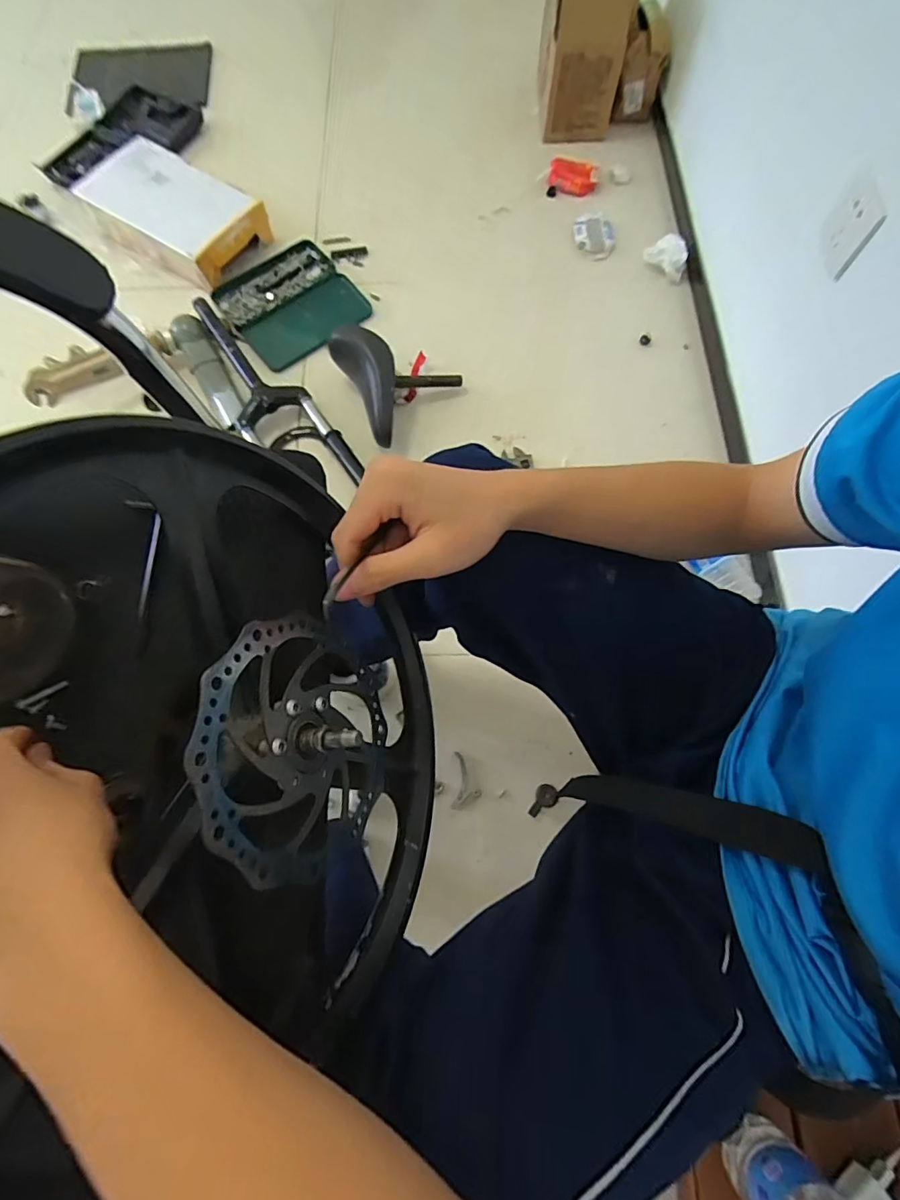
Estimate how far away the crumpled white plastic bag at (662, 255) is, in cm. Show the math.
Edge pixels: (673, 233), (674, 284)
Physical size ≈ 10.8 cm
Size in pixels = √((674 − 673)² + (284 − 233)²) = 51 px
Focal length ≈ 520 px
Depth = focal length × physical size / size in pixels = 520 × 10.8 / 51 = 110.1 cm
